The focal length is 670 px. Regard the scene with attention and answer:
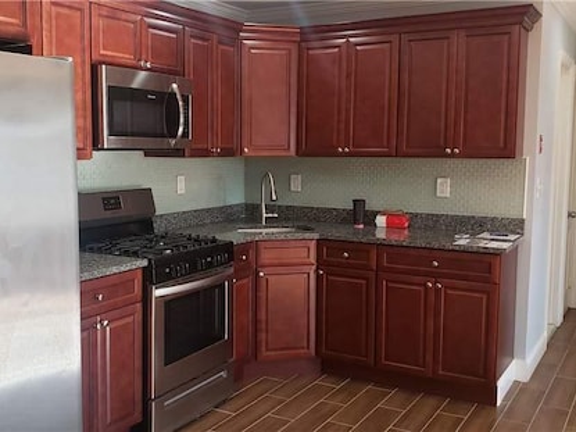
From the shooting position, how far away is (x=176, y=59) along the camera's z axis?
3644mm

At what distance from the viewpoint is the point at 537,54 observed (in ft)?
13.0

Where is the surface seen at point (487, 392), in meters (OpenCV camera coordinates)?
(1.09, 0.97, 3.78)

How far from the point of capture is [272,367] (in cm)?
418

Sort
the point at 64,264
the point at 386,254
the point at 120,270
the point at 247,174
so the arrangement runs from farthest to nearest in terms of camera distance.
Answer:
the point at 247,174, the point at 386,254, the point at 120,270, the point at 64,264

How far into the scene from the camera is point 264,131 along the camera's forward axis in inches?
171

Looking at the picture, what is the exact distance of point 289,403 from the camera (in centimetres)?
374

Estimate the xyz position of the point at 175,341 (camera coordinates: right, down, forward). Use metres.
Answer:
(-0.55, 0.61, 3.24)

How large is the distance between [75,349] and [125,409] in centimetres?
62

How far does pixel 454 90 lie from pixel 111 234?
2124 mm

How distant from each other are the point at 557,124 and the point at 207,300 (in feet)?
9.74

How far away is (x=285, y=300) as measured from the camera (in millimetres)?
4106

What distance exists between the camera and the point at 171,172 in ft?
13.7

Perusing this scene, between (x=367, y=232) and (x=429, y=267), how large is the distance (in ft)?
1.68

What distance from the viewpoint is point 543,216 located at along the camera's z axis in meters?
4.58

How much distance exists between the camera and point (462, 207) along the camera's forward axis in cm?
433

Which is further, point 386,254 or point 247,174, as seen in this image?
point 247,174

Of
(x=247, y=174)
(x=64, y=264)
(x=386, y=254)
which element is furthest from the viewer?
(x=247, y=174)

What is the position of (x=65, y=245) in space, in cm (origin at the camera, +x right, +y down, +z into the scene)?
(-81, 11, 239)

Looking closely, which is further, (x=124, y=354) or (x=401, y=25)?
(x=401, y=25)

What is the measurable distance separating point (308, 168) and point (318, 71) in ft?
2.44

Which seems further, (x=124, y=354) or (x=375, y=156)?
(x=375, y=156)

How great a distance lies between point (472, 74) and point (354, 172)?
1070 millimetres
